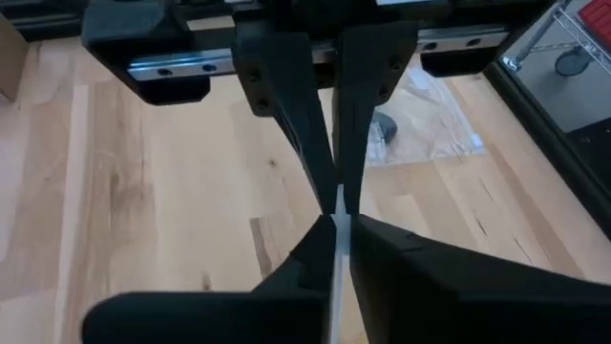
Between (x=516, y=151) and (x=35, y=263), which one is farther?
(x=516, y=151)

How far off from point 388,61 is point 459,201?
0.263 m

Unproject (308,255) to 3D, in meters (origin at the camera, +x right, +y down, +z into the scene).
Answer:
(0.000, 0.019, 0.072)

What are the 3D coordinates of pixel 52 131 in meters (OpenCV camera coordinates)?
(-0.293, -0.049, 0.350)

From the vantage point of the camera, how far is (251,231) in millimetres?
306

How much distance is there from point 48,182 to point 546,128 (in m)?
0.567

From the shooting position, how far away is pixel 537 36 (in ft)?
3.928

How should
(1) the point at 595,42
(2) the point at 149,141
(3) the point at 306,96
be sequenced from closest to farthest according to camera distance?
(3) the point at 306,96
(2) the point at 149,141
(1) the point at 595,42

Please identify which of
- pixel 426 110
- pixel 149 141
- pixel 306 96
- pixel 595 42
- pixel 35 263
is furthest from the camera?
pixel 595 42

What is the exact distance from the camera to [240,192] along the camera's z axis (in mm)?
326

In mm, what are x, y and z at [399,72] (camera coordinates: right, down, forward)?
(40, -44, 133)

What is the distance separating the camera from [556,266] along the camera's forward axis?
30.6cm

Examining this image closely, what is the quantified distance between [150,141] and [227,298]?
36.2 centimetres

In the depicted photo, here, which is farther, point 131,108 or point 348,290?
point 131,108

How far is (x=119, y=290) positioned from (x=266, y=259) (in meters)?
0.133

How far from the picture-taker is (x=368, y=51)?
0.115 meters

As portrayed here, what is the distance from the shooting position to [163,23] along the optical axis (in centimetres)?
11.5

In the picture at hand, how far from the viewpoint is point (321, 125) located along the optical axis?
4.66 inches

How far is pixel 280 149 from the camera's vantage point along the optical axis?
0.354 m

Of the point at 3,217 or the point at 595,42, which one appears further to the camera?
the point at 595,42

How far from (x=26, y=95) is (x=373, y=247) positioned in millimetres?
481

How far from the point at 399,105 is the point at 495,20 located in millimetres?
260

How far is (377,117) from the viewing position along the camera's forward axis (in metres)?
0.371
